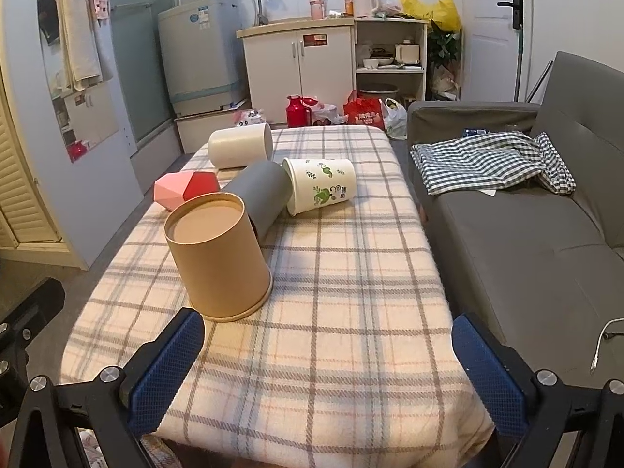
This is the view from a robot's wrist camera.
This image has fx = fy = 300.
Width of the white printed cup @ (319, 183) please. (in centimeters) 5.6cm
Of the white printed cup @ (319, 183) and the plain white cup @ (239, 146), which lies nearer to the camera? the white printed cup
